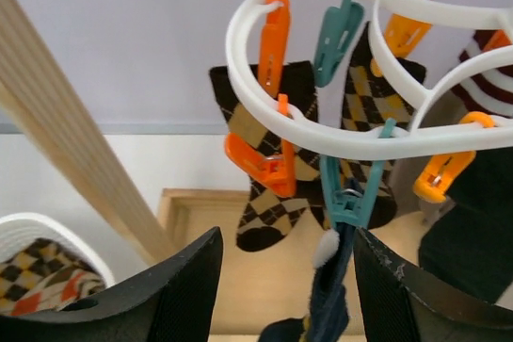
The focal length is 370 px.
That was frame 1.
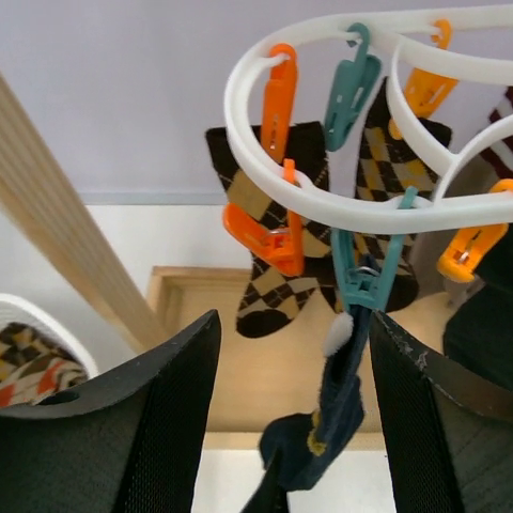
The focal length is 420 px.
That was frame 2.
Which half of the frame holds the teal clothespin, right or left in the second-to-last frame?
right

